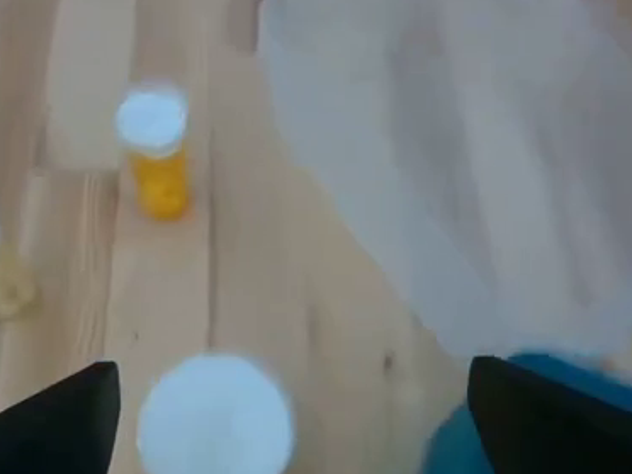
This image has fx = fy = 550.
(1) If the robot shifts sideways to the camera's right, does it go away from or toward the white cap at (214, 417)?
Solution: away from
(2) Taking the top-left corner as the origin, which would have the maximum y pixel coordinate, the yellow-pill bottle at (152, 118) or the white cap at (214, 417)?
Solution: the white cap
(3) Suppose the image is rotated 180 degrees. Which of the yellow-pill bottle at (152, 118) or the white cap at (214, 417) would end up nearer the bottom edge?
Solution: the yellow-pill bottle
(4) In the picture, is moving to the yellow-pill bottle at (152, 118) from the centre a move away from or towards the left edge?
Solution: towards
